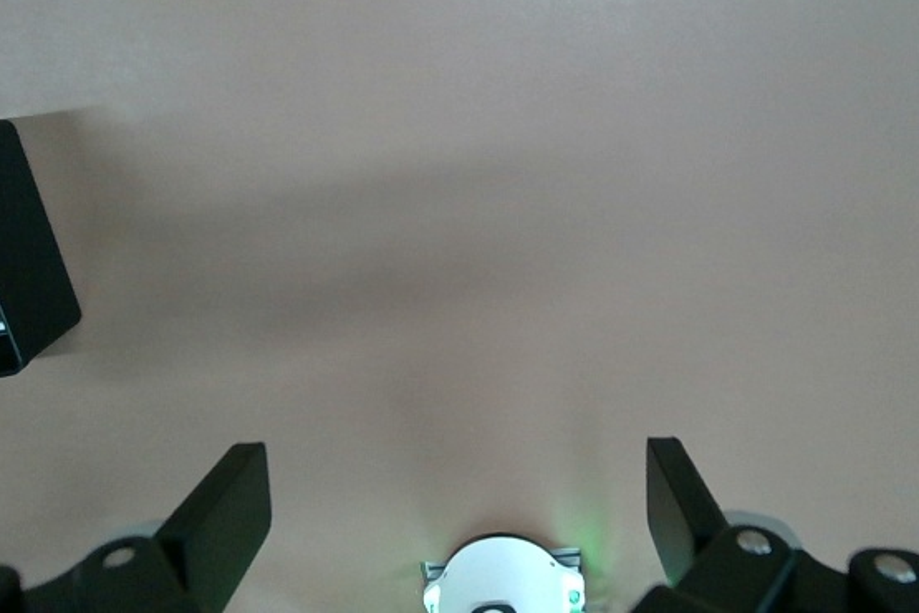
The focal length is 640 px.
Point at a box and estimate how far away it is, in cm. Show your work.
Pixel: (9, 249)
Edge pixels: (24, 149), (24, 366)
Apparent size = 366 - 149 = 217 px
Physical size ≈ 21.5 cm
Depth = focal length · physical size / apparent size = 640 · 21.5 / 217 = 63.4 cm
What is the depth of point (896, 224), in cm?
63.8
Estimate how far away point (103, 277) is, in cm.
68.1
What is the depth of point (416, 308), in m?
0.678
